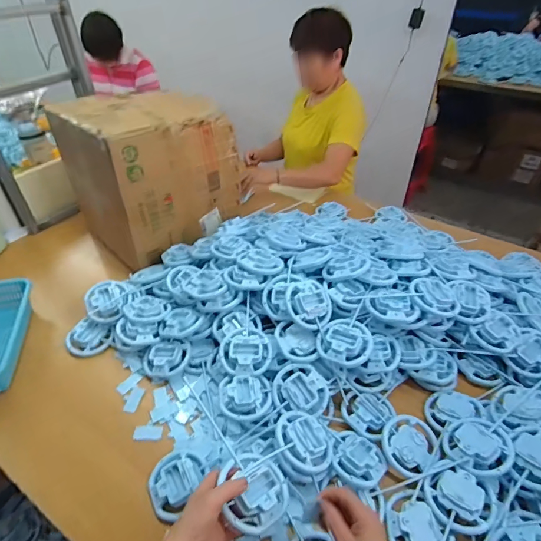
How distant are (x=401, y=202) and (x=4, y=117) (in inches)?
95.85

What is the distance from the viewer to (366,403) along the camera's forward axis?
0.722 m

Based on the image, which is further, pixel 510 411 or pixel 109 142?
pixel 109 142

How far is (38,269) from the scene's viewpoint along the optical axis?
3.994ft

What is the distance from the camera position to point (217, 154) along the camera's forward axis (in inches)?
40.32

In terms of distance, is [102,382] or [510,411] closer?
[510,411]

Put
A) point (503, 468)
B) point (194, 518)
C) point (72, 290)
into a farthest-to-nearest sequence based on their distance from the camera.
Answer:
point (72, 290) → point (503, 468) → point (194, 518)

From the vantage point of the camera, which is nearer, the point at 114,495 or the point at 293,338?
the point at 114,495

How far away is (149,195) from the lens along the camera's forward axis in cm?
93.2

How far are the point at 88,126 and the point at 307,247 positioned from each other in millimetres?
585

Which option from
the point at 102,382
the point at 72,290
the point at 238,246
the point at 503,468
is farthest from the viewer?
the point at 72,290

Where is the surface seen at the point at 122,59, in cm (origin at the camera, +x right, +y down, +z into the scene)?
(-80.0, -114.1, 202.7)

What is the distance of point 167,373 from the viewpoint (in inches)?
31.25

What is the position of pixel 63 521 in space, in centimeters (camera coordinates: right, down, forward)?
(-32.7, 39.7, 59.2)

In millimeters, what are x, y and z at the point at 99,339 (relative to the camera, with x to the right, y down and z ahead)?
(-395, 159, 867)

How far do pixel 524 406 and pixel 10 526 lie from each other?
1.333 meters

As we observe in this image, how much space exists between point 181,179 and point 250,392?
0.574 meters

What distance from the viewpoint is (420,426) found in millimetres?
705

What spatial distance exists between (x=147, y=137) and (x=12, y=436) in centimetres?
66.9

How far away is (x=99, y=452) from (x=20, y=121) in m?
2.044

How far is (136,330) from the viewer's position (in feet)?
2.658

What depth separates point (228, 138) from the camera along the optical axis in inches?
40.55

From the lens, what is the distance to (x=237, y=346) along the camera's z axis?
750 mm
